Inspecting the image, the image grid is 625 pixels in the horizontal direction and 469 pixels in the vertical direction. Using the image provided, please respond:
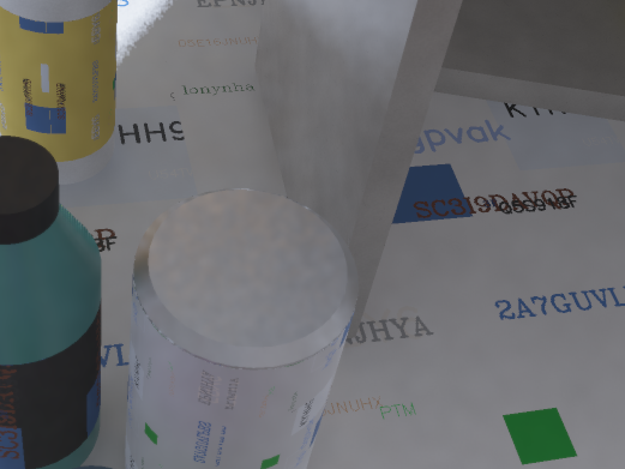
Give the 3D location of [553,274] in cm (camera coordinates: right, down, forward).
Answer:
(10.9, 1.8, 49.5)

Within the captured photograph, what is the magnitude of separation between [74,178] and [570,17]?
285mm

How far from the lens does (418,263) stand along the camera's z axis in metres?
0.487

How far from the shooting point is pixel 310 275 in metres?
0.317

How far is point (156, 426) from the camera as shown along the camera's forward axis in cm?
33.8

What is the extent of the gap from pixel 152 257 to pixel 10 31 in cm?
15.7

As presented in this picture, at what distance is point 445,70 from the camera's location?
0.552 m

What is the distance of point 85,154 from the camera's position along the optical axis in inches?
18.76

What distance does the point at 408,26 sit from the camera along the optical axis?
32.6 cm

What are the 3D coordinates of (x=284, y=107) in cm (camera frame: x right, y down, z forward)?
(-1.2, -5.7, 49.0)

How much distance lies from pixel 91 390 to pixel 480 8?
1.059 feet

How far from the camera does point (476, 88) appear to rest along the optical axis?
560mm

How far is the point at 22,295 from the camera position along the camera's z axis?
1.031ft

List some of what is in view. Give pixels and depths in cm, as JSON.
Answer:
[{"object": "can", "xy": [233, 350], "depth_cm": 29.7}, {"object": "bottle", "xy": [14, 317], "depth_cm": 31.6}]
